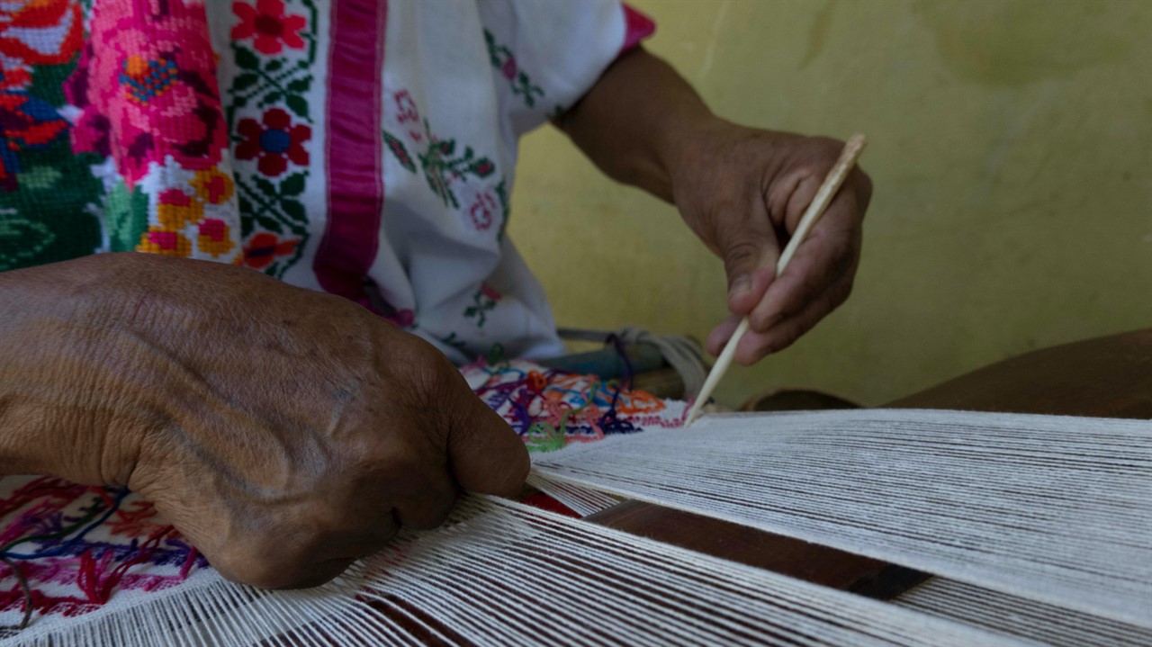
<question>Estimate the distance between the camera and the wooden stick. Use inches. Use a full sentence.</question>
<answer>The distance from the camera to the wooden stick is 14.9 in.</answer>
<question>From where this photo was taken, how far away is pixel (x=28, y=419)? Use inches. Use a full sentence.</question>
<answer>From the viewpoint of this photo, pixel (x=28, y=419) is 8.8 in away.</answer>
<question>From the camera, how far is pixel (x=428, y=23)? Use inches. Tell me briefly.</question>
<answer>The distance from the camera to pixel (x=428, y=23) is 15.6 in.</answer>
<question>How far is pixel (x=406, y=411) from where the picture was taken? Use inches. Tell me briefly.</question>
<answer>From the lens, pixel (x=406, y=411) is about 9.0 in away.</answer>
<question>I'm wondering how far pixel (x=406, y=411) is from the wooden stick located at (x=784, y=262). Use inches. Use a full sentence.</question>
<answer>Going straight from the wooden stick located at (x=784, y=262) to pixel (x=406, y=411) covers 8.5 in.</answer>
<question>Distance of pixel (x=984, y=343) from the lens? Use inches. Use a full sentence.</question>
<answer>From where the picture was taken, pixel (x=984, y=343) is about 20.6 in away.</answer>
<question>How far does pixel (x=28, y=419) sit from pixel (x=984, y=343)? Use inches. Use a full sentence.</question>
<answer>A straight line from pixel (x=984, y=343) to pixel (x=28, y=419) would be 20.2 in long.</answer>
